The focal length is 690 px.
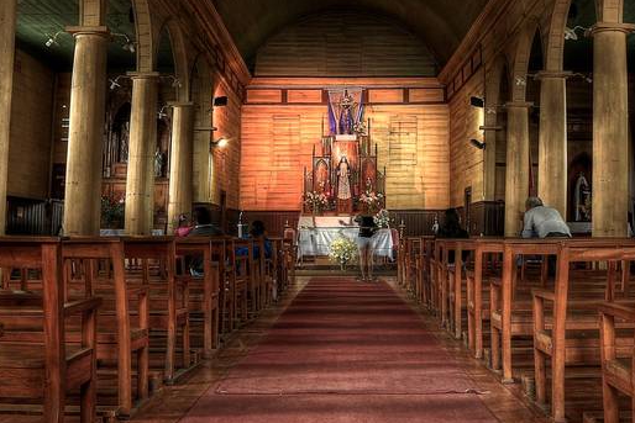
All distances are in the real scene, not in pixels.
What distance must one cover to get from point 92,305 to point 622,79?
838 cm

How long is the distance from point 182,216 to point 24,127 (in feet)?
18.9

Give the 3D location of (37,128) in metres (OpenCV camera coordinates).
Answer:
(-7.25, -2.16, 17.85)

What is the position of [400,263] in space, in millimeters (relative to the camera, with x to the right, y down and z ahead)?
(1512, 927, 12533)

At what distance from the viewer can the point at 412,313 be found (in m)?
7.56

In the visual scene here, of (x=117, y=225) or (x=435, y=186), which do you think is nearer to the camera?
(x=117, y=225)

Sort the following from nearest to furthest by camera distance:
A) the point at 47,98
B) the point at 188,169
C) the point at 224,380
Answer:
the point at 224,380 < the point at 188,169 < the point at 47,98

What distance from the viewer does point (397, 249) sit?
597 inches

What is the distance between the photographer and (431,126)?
21.9 meters

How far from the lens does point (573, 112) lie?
19018 millimetres

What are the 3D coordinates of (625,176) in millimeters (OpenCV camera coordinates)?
(4100, -466, 9094)

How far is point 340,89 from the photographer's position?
844 inches

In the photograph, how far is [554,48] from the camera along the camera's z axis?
11971 millimetres

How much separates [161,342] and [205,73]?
39.0 feet

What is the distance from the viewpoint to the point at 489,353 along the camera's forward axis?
4993 millimetres

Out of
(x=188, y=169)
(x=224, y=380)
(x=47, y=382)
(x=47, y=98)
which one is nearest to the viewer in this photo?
(x=47, y=382)

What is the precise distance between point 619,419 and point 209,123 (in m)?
14.8

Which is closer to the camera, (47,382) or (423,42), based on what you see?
(47,382)

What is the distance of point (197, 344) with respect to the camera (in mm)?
5642

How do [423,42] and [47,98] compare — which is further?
[423,42]

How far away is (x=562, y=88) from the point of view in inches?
489

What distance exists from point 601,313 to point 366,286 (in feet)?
27.5

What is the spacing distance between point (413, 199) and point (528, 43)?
902 centimetres
